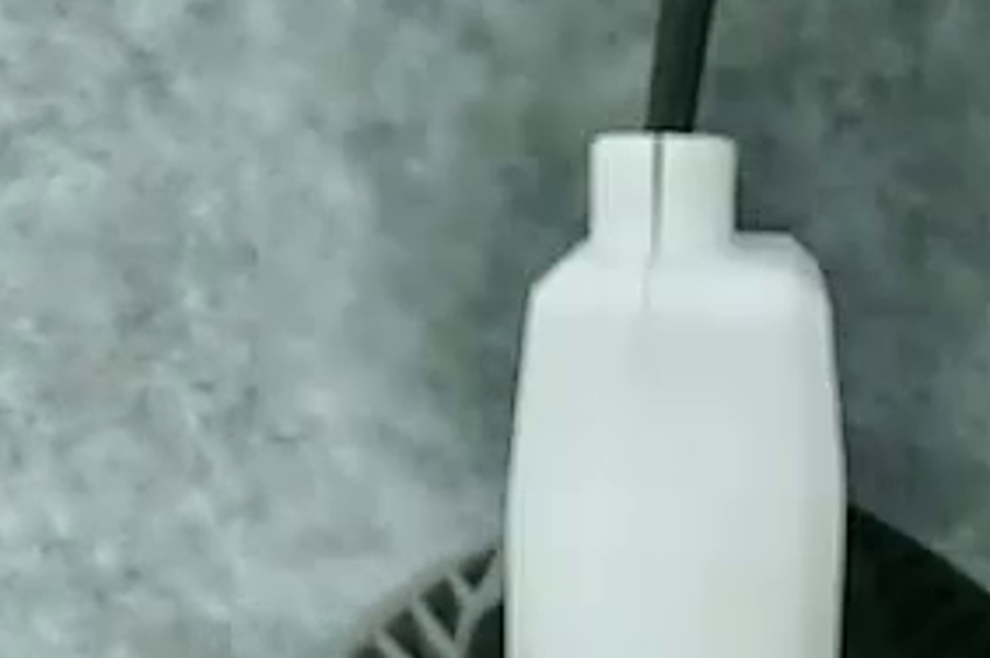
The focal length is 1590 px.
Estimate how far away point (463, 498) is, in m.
0.12
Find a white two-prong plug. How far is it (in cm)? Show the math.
Location: (676, 607)
Edges: (504, 570), (840, 577)
Size in pixels = √((840 - 504)² + (577 - 570)²) = 336 px
True size ≈ 2.1 cm
Distance = focal length × true size / size in pixels = 1590 × 2.1 / 336 = 9.9 cm
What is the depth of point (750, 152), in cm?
11.3
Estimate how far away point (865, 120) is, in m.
0.11
